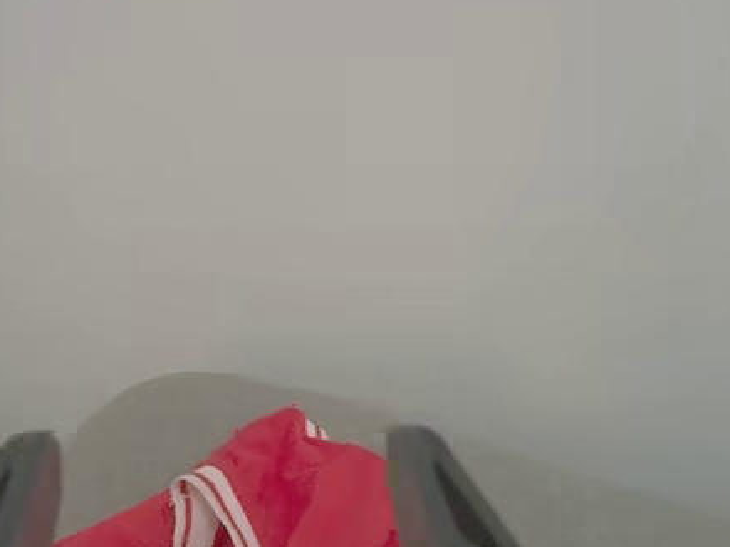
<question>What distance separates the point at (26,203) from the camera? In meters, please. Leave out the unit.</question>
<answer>0.687</answer>
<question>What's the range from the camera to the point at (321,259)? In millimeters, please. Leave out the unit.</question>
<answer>645</answer>
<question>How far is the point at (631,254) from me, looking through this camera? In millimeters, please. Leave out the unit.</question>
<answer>586</answer>
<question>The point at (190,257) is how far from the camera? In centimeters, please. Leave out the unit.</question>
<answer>67.5</answer>
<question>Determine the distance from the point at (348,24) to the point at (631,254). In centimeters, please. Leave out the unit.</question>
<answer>24.3</answer>
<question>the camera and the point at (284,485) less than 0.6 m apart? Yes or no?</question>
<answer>yes</answer>
